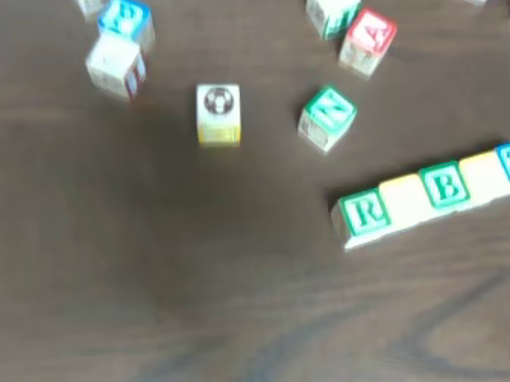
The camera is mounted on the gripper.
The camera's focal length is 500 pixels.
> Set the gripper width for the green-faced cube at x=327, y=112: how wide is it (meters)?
~0.04 meters
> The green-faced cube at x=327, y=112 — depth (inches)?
~14 inches
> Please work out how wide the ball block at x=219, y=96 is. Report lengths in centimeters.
~3 centimeters
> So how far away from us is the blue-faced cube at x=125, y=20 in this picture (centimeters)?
~35 centimeters
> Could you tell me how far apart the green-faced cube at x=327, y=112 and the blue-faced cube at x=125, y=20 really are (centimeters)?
~16 centimeters
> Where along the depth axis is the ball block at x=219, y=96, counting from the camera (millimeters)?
~342 millimeters
